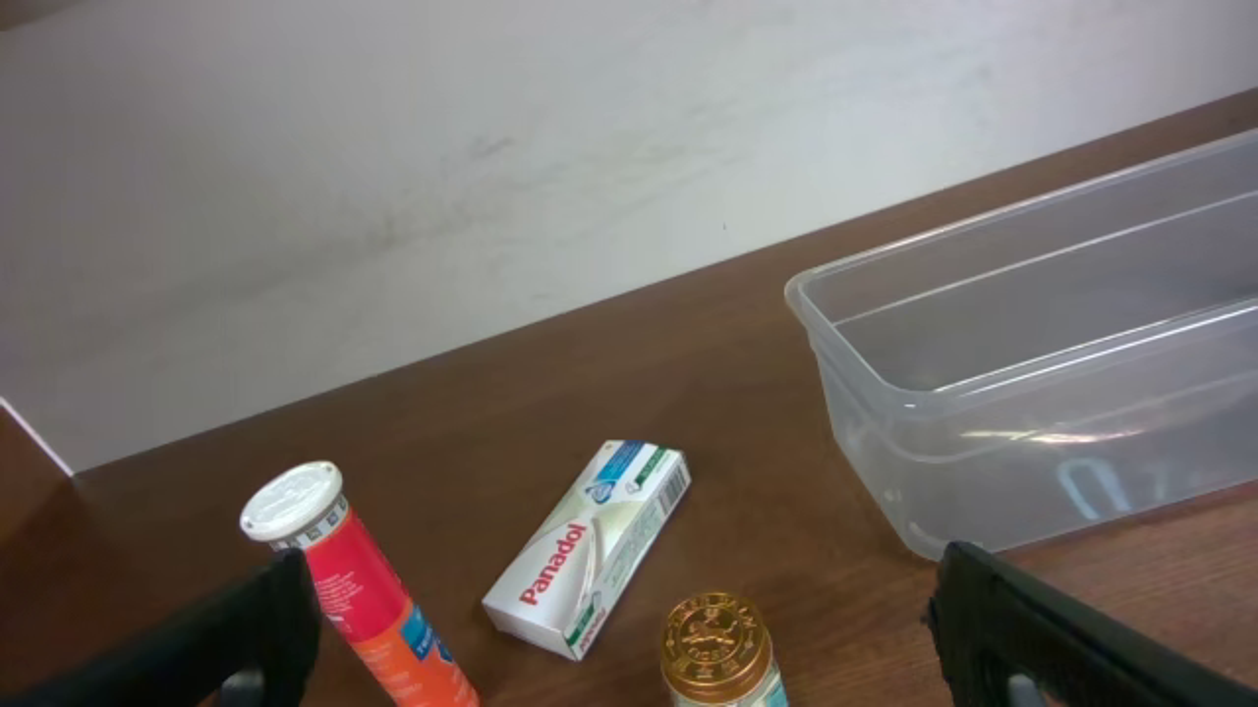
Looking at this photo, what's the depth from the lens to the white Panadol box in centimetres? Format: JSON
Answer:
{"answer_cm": 30.5}
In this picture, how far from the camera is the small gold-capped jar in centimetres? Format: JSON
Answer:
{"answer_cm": 21.0}
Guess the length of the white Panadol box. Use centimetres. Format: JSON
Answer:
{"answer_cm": 12.0}
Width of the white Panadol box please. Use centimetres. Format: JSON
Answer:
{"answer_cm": 5.3}
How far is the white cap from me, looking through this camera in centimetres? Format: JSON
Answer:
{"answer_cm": 20.2}
